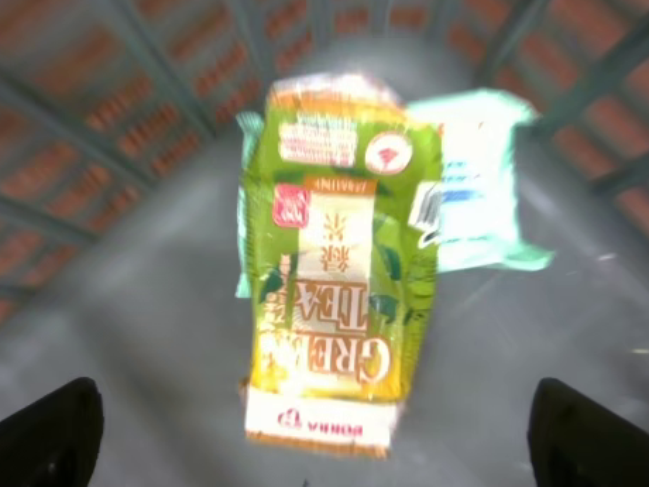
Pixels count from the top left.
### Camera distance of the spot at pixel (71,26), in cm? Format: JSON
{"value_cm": 11.6}

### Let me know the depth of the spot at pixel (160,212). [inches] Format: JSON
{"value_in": 8.3}

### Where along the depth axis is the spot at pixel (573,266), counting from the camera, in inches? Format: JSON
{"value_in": 8.3}

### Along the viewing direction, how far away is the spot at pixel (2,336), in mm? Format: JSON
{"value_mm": 204}

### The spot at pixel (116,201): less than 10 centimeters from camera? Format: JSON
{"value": false}

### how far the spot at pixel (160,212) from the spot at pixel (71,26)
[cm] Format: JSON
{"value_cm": 10.4}

